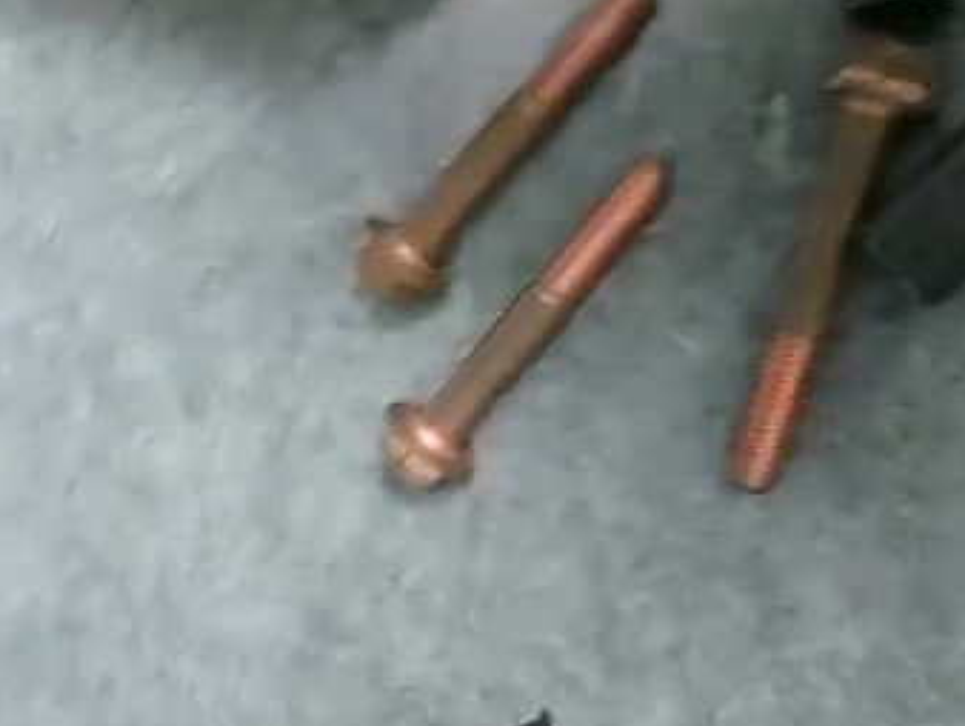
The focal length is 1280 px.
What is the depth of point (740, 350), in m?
0.229
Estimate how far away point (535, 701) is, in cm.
25.5
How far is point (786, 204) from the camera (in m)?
0.223
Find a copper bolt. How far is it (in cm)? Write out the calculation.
Position in the image: (403, 252)
Opposite edges: (368, 289), (655, 2)
Size in the image = √((655 - 368)² + (289 - 2)²) = 406 px
Real size ≈ 7.5 cm
Depth = focal length · real size / size in the image = 1280 · 7.5 / 406 = 23.6 cm
